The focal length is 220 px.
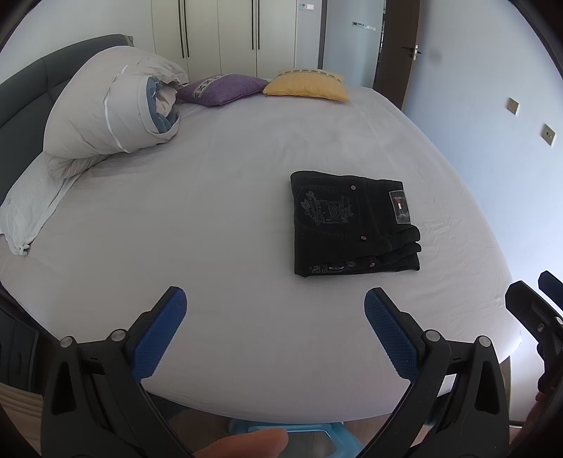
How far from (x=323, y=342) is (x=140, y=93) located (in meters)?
0.819

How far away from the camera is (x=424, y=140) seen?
787 mm

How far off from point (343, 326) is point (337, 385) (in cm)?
10.4

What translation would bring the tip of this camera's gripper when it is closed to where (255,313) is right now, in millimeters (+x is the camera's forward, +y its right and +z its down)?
(209, -36, 106)

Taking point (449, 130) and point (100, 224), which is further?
point (449, 130)

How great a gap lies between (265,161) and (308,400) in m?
0.573

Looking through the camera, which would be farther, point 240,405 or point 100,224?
point 100,224

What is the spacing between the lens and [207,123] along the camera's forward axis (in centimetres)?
77.2

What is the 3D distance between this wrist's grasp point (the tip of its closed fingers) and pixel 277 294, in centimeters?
24.6

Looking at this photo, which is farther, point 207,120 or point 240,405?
point 207,120

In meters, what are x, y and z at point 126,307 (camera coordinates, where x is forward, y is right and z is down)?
(0.323, -0.287, 0.151)

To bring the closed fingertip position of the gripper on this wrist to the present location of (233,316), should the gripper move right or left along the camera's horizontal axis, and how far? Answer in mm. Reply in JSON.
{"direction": "left", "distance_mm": 71}

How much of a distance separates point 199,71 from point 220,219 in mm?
2487

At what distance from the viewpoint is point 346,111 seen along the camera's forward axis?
0.910 meters

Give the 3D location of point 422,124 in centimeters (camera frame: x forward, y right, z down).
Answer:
(186.2, 164.8, -117.4)

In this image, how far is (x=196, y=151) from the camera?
639 mm

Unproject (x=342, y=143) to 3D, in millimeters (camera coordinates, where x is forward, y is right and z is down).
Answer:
(688, 225, -292)

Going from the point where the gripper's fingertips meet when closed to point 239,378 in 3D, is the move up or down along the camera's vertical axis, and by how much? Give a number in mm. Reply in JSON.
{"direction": "down", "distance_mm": 193}

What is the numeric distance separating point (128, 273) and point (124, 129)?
47.9cm

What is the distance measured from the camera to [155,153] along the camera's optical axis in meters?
0.638

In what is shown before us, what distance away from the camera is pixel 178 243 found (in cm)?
41.9

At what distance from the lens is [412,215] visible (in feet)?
1.575

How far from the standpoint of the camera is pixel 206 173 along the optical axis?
0.564m

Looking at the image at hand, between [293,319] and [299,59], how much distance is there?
9.595 ft

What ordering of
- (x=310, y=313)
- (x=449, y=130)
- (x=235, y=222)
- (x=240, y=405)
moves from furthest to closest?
(x=449, y=130)
(x=235, y=222)
(x=310, y=313)
(x=240, y=405)

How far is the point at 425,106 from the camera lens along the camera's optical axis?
5.667 feet

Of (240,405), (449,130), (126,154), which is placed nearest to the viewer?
(240,405)
